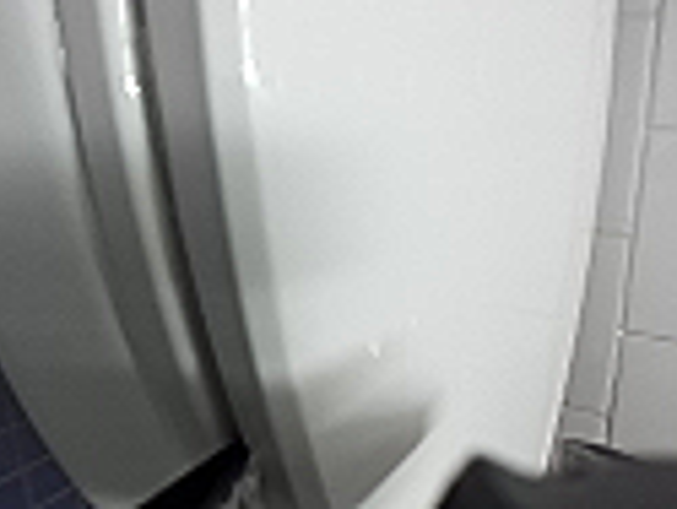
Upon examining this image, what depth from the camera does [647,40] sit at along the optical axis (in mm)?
376

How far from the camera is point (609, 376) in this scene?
41.6 cm

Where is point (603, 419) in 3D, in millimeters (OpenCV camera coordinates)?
(226, 142, 422)

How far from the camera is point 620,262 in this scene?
1.317ft

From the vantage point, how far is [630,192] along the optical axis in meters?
0.393

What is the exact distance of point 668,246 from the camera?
15.03 inches

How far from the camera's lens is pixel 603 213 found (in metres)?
0.405

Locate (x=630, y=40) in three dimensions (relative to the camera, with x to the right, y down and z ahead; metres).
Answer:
(0.220, -0.162, 0.382)

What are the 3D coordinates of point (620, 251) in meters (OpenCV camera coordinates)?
(0.225, -0.002, 0.401)

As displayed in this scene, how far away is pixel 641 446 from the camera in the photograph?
40.8cm

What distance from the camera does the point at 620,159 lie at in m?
0.394

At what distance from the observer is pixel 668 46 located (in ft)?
1.210
